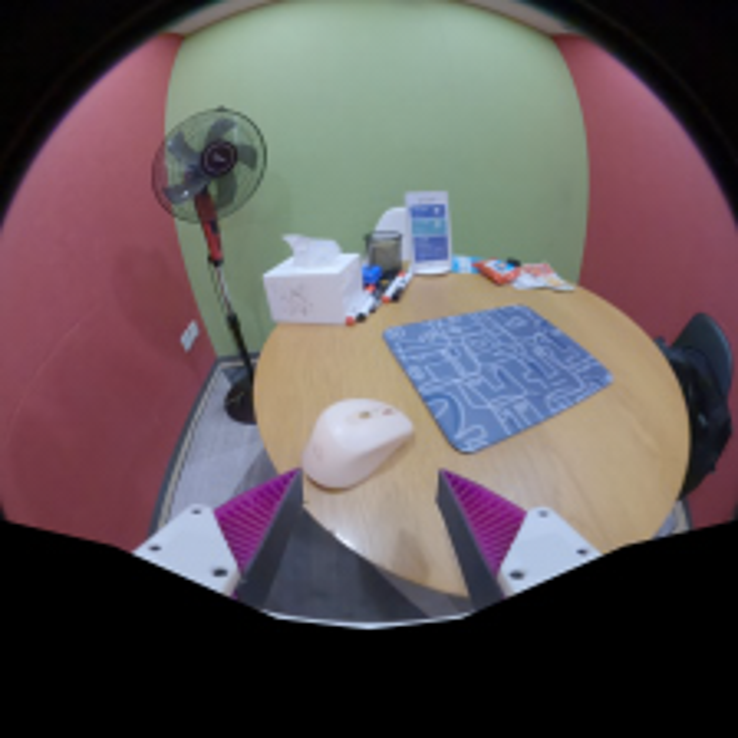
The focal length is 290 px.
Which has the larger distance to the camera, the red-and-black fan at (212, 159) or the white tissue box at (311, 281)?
For the red-and-black fan at (212, 159) versus the white tissue box at (311, 281), the deeper object is the red-and-black fan.
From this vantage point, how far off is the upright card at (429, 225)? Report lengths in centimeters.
Relative to the camera, the upright card at (429, 225) sits at a depth of 58.5 cm.
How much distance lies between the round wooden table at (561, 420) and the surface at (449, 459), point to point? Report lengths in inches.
The real-world distance between the round wooden table at (561, 420) and the surface at (449, 459) is approximately 5.9 in.
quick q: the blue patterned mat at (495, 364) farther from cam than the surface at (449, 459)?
Yep
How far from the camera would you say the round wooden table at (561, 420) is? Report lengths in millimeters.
Along the camera's viewing axis, the round wooden table at (561, 420) is 276 mm out.
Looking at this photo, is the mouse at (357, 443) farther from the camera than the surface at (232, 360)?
Nope
